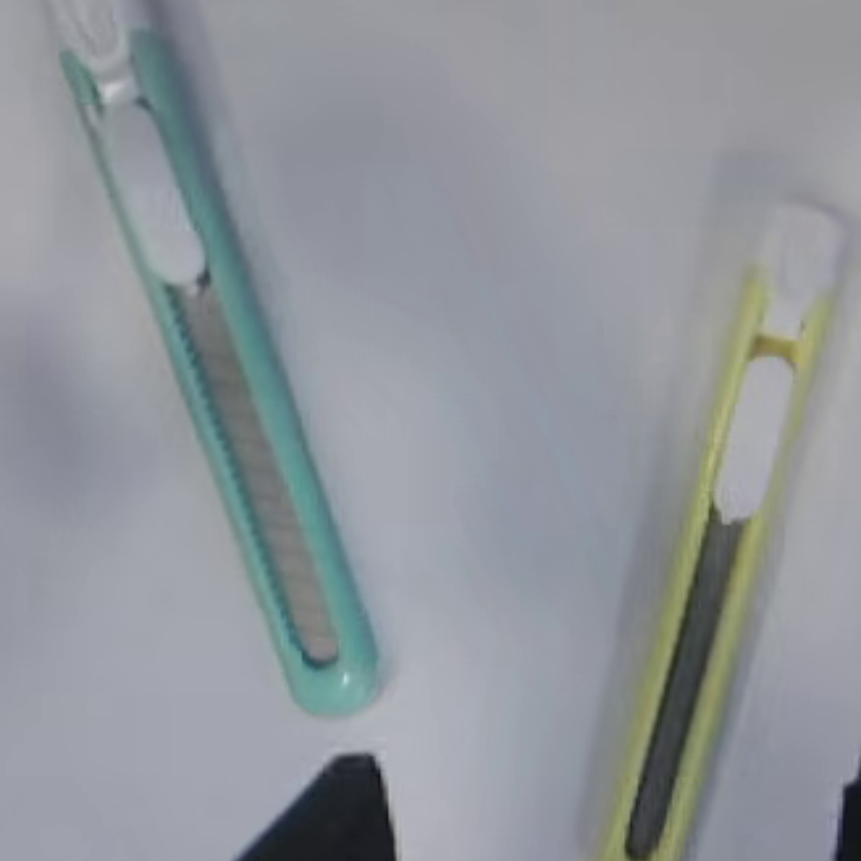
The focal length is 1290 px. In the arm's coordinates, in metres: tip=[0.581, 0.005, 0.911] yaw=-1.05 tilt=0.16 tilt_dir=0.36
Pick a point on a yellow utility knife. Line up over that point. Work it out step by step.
Yellow utility knife: at (712, 557)
Where the gripper would land: (581, 488)
Offset right in the picture ≈ 0.023 m
Offset up in the picture ≈ -0.011 m
Picture right, in the arm's axes = (cos(yaw), sin(yaw)) = (cos(-1.05), sin(-1.05)) = (0.498, -0.867)
Picture up, in the arm's axes = (-sin(yaw), cos(yaw)) = (0.867, 0.498)
Move = offset right · picture right + offset up · picture up = 0.023 · (0.498, -0.867) + (-0.011) · (0.867, 0.498) = (0.002, -0.025) m
Target = tip + move = (0.581, 0.005) + (0.002, -0.025) = (0.583, -0.020) m
Distance to move = √(0.002² + (-0.025)²) = 0.025 m
Lined up to begin with (within 0.02 m)? 0.025 ≥ 0.02, so no
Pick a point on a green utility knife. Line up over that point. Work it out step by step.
Green utility knife: at (211, 334)
Where the gripper would land: (581, 488)
Offset right in the picture ≈ -0.062 m
Offset up in the picture ≈ 0.028 m
Picture right, in the arm's axes = (cos(yaw), sin(yaw)) = (cos(-1.05), sin(-1.05)) = (0.498, -0.867)
Picture up, in the arm's axes = (-sin(yaw), cos(yaw)) = (0.867, 0.498)
Move = offset right · picture right + offset up · picture up = -0.062 · (0.498, -0.867) + 0.028 · (0.867, 0.498) = (-0.007, 0.068) m
Target = tip + move = (0.581, 0.005) + (-0.007, 0.068) = (0.574, 0.073) m
Distance to move = √((-0.007)² + 0.068²) = 0.068 m
Lined up to begin with (within 0.02 m)? 0.068 ≥ 0.02, so no
